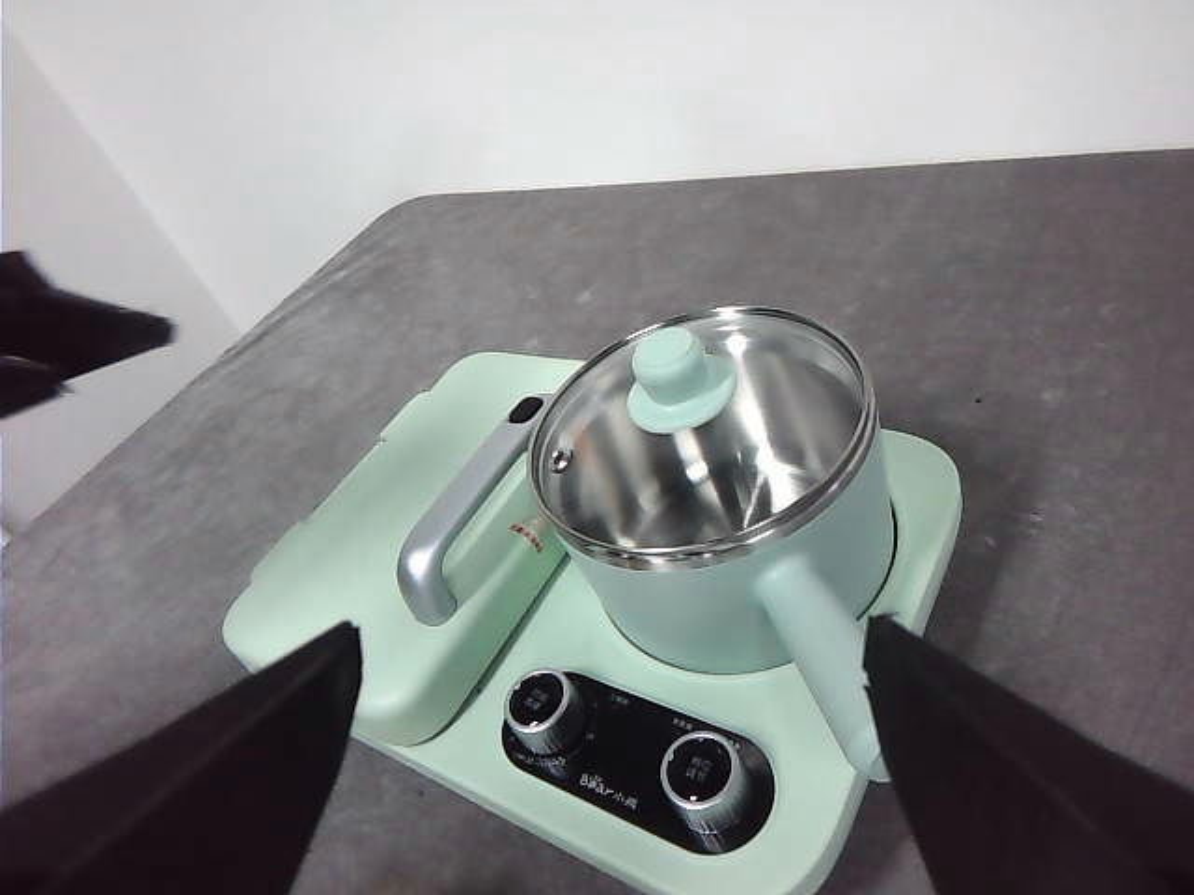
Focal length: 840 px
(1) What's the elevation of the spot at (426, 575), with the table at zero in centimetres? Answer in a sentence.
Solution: Measured up from the table, the spot at (426, 575) is at 11.3 cm.
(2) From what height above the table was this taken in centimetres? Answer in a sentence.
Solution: The lens's height over the table is 38.6 cm.
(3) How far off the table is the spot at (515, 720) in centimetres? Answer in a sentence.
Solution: The spot at (515, 720) is 7.2 cm above the table.
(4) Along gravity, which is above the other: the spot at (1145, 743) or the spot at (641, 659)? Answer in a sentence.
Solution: Of the spot at (1145, 743) and the spot at (641, 659), the spot at (641, 659) is higher.
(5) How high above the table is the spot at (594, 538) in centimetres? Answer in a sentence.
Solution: Relative to the table, the height of the spot at (594, 538) is 13.7 cm.
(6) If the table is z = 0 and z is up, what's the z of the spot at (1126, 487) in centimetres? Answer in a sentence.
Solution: The spot at (1126, 487) is 0.0 cm above the table.
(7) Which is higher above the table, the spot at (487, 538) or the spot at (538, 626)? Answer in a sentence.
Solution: The one that's higher is the spot at (487, 538).
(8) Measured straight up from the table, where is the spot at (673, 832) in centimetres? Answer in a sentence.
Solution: The spot at (673, 832) is 5.5 cm above the table.
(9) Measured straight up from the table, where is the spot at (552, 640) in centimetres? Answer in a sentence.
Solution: Measured up from the table, the spot at (552, 640) is at 5.4 cm.
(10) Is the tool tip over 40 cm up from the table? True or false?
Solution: false
